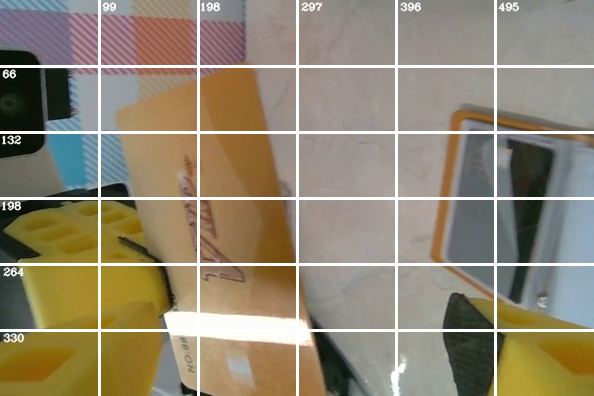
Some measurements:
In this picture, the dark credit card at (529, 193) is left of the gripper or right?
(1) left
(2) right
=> (2)
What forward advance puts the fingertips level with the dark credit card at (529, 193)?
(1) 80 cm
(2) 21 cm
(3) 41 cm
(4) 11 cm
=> (4)
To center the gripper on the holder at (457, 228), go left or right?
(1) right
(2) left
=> (1)
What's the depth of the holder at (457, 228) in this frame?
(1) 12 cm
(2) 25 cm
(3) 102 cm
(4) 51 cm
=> (2)
